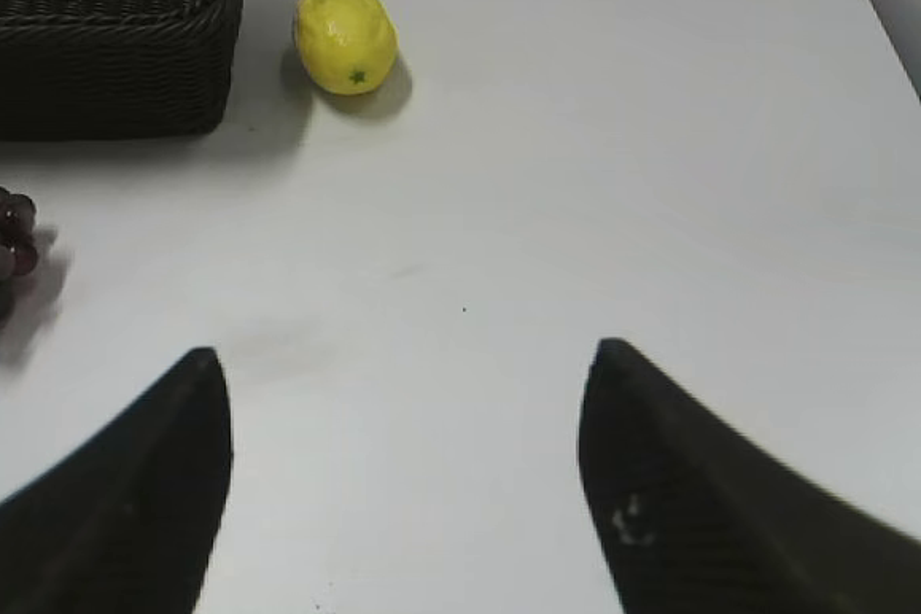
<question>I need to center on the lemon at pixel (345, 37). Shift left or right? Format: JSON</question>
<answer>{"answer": "left"}</answer>
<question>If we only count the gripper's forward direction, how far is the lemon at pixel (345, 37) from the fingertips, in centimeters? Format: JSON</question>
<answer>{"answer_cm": 38.4}</answer>
